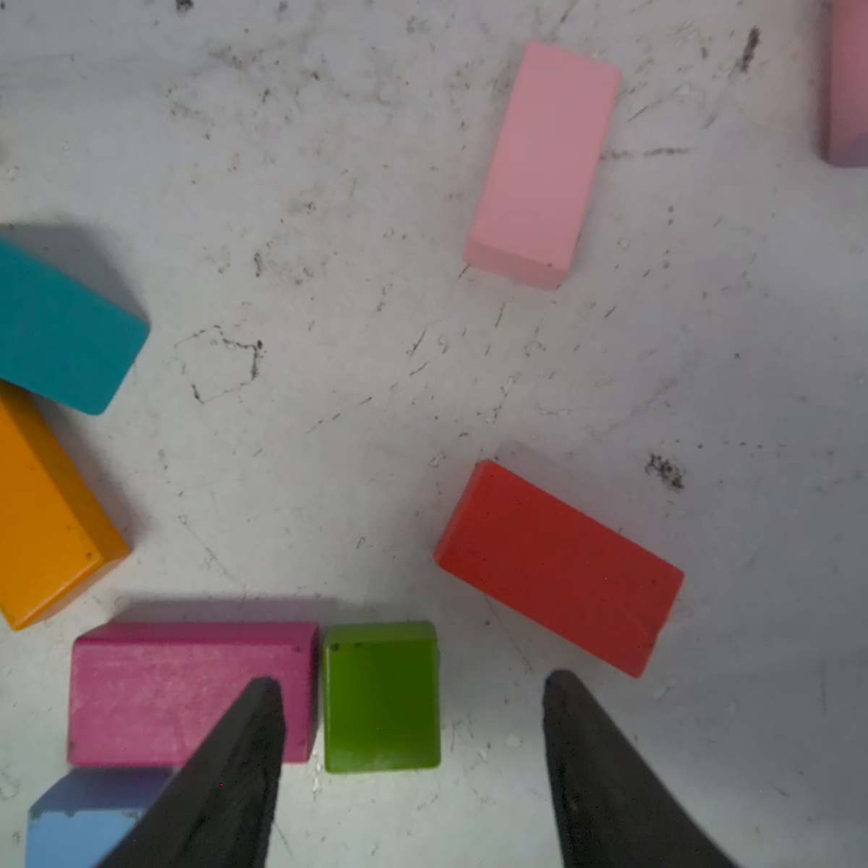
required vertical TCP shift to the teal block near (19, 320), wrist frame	up 0.05 m
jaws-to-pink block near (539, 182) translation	right 0.04 m, up 0.08 m, forward 0.09 m
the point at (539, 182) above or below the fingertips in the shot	above
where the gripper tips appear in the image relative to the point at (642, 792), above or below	above
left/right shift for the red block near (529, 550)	right 0.03 m
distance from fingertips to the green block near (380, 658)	0.03 m
